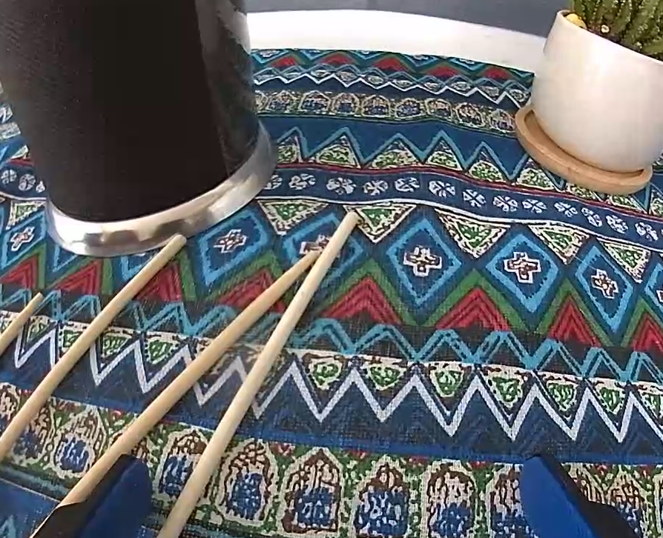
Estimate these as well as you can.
Q1. Identify whichever of the point at (533,23) and the point at (2,52) lies farther from the camera. Answer in a sentence.
A1. When the point at (533,23) and the point at (2,52) are compared by camera distance, the farther is the point at (533,23).

Q2. quick check: the point at (483,18) or the point at (592,416) closer to cam? Answer in a sentence.
A2. Looking at the point at (483,18) and the point at (592,416), what sits nearer the lens is the point at (592,416).

Q3. What distance separates the point at (592,416) from the point at (530,386)? Use cm. Answer in a sentence.
A3. The distance from the point at (592,416) to the point at (530,386) is 2.2 centimetres.

Q4. The point at (105,165) — depth? Use cm. Answer in a sentence.
A4. The range from the camera to the point at (105,165) is 15.1 centimetres.

Q5. Say which is more distant from the camera: the point at (530,386) or the point at (596,169). Answer in a sentence.
A5. Looking at the point at (530,386) and the point at (596,169), the one further back is the point at (596,169).

